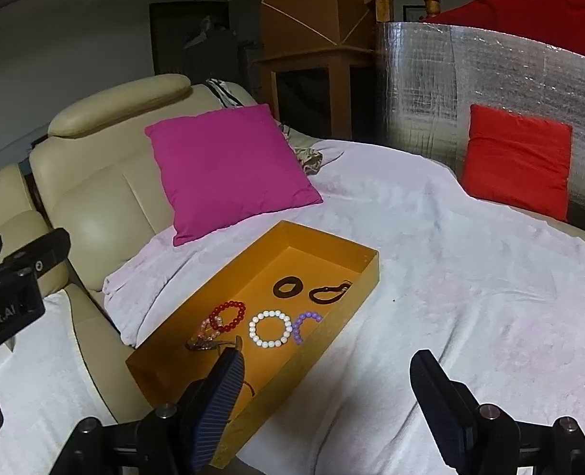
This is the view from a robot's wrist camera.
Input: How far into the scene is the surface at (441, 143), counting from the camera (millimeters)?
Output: 1077 millimeters, roughly.
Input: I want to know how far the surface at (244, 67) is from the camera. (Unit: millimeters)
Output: 4184 millimeters or so.
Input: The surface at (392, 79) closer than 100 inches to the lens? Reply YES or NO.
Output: YES
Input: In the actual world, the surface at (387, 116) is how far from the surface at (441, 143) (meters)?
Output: About 0.261 meters apart.
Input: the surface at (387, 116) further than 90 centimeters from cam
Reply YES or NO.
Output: YES
